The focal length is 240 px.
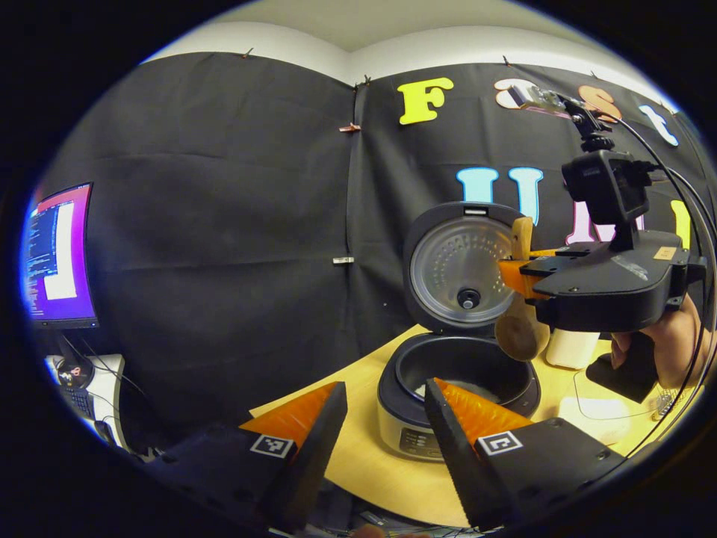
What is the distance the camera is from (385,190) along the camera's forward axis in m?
0.993

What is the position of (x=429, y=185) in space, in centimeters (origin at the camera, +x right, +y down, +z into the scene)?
(27.7, -38.4, 87.7)

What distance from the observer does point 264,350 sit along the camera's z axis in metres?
0.857

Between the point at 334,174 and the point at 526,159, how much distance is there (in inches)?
31.72

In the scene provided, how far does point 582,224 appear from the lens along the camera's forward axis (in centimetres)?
53.7

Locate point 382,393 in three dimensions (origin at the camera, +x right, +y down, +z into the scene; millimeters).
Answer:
(26, 180, 266)

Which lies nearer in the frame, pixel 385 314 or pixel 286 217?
pixel 286 217

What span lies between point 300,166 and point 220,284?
59.7 centimetres

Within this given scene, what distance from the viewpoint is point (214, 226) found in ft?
2.243

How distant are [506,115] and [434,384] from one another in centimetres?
105.3

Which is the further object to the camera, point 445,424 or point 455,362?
point 455,362

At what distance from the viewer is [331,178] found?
0.990m

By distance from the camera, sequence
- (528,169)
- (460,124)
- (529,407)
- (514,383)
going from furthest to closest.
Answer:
1. (460,124)
2. (528,169)
3. (514,383)
4. (529,407)

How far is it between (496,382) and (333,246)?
877 millimetres

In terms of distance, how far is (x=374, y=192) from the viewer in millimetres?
1034

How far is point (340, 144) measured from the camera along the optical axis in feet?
3.229

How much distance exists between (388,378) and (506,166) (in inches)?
33.86

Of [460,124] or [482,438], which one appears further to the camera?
[460,124]

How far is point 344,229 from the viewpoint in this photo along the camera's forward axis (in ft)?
3.570

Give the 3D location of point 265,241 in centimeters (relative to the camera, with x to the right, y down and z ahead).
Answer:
(-34.6, -11.4, 83.1)

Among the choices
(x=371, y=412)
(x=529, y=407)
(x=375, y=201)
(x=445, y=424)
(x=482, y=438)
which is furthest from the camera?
(x=375, y=201)

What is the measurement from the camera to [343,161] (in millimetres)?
1018

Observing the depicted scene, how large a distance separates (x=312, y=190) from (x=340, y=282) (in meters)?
0.491
